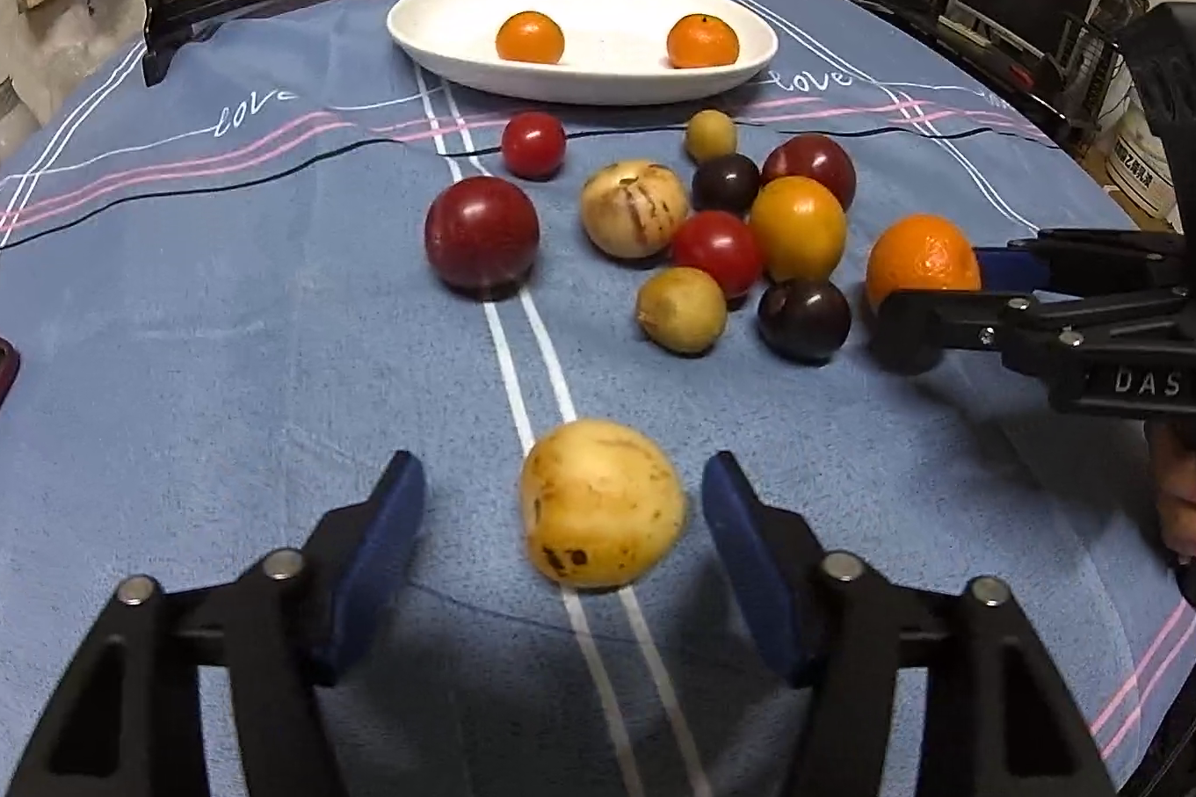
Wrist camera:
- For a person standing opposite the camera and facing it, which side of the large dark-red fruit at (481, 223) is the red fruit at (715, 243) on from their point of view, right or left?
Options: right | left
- left
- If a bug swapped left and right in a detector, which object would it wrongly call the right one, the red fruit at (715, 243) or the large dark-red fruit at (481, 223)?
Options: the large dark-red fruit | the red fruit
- the large dark-red fruit
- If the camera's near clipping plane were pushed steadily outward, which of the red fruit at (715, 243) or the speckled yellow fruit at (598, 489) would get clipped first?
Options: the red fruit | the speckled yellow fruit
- the speckled yellow fruit
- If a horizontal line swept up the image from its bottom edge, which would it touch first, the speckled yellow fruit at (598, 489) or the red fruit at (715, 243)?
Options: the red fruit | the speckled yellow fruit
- the speckled yellow fruit
